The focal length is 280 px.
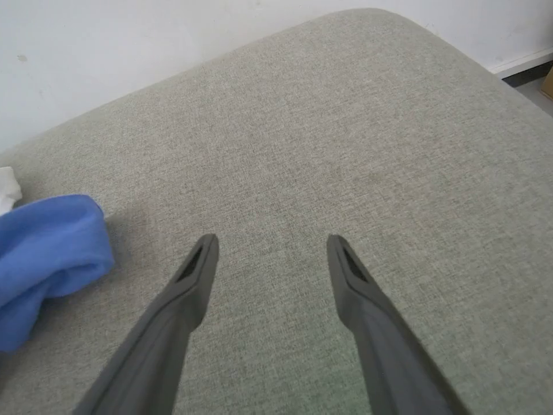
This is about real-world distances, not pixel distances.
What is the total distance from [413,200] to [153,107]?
246 millimetres

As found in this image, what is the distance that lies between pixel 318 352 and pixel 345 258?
0.198ft

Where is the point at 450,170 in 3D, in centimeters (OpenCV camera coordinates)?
(10.5, -2.2, 17.1)

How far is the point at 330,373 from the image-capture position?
0.410 ft

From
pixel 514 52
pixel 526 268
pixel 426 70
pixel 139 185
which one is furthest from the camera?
pixel 514 52

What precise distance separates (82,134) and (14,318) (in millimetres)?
200

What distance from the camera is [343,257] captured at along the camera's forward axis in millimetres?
95

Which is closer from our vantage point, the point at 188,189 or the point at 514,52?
the point at 188,189

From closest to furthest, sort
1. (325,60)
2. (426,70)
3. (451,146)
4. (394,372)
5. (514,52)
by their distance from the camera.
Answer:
(394,372), (451,146), (426,70), (325,60), (514,52)

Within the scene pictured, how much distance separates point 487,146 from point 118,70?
0.445 meters

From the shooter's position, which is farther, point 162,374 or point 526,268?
point 526,268

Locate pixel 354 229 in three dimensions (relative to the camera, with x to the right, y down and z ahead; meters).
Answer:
(0.043, 0.012, 0.158)

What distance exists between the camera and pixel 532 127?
0.183m

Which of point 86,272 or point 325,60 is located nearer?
point 86,272

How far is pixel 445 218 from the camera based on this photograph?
0.154 m

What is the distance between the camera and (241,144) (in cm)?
21.0

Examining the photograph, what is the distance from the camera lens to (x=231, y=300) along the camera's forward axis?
0.147m

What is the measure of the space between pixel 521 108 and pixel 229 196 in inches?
8.27

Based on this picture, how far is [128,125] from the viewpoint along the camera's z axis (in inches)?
10.32

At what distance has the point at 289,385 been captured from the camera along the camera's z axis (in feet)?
0.409

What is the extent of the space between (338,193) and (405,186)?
0.040 meters

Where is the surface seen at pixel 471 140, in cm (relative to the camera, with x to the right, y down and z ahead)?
(12.5, -4.3, 18.2)

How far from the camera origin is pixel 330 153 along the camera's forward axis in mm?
191
